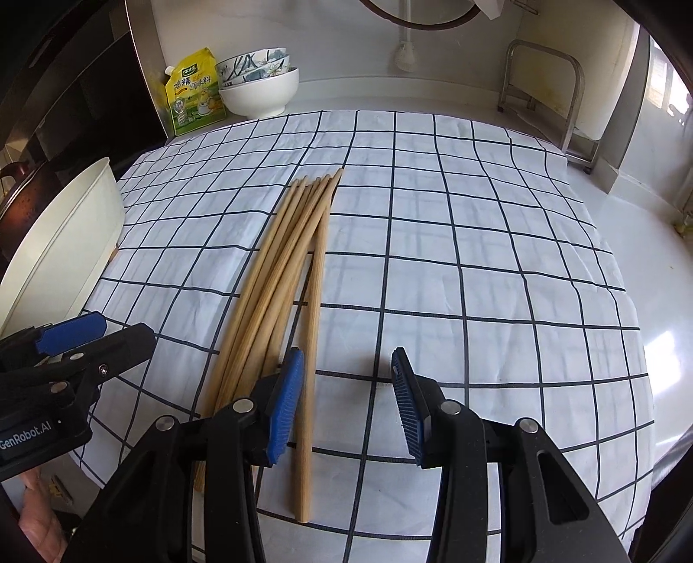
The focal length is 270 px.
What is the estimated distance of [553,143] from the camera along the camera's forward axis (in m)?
0.24

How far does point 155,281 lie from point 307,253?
127 millimetres

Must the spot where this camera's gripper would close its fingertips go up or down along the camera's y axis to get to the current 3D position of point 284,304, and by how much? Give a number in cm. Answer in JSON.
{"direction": "up", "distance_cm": 3.2}

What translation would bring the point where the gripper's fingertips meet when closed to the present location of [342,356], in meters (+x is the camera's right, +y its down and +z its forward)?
(-0.004, -0.006, 0.002)

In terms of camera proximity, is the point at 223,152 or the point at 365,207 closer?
the point at 365,207

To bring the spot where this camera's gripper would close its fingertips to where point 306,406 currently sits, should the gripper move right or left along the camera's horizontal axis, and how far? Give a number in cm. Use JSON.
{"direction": "left", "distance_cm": 2.0}

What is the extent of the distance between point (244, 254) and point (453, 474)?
175mm

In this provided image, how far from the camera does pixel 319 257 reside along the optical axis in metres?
0.16

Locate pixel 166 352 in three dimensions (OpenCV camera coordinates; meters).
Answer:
(-0.113, 0.036, 0.136)

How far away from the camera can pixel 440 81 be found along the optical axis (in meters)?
0.34

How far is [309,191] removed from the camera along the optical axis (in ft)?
0.68

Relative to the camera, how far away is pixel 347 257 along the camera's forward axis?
16.6cm

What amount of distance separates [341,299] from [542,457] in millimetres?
124

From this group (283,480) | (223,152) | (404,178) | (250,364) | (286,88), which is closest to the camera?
(283,480)

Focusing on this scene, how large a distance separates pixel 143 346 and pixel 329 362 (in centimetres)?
9.5

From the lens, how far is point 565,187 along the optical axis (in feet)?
0.69

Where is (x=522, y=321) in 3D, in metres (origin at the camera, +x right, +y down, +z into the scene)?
(0.102, 0.015, 0.132)

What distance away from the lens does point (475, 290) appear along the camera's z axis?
0.482 feet

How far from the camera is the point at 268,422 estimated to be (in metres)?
0.07

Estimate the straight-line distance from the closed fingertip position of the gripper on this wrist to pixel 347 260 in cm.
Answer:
6.8

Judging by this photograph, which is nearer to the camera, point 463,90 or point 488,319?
point 488,319

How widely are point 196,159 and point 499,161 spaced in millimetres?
377

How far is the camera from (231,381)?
11.6 centimetres

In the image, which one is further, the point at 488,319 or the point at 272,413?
the point at 488,319

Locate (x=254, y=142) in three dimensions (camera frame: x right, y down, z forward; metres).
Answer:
(-0.117, -0.193, 0.281)

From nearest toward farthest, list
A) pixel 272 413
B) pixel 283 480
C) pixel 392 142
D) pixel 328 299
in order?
1. pixel 272 413
2. pixel 283 480
3. pixel 328 299
4. pixel 392 142

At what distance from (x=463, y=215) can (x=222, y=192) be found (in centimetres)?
21.8
